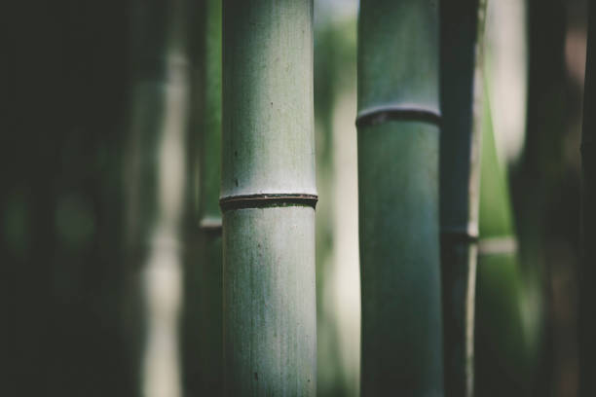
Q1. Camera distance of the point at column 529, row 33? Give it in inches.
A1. Approx. 50.1 in

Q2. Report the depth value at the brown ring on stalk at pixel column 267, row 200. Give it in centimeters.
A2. Approx. 85.7 cm

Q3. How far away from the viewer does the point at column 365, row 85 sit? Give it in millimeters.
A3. Approx. 991 mm

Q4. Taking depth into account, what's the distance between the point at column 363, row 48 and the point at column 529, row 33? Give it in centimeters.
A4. Approx. 39.0 cm

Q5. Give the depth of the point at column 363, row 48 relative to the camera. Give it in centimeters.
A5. Approx. 100.0 cm

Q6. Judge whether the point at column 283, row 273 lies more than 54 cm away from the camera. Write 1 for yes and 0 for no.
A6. 1

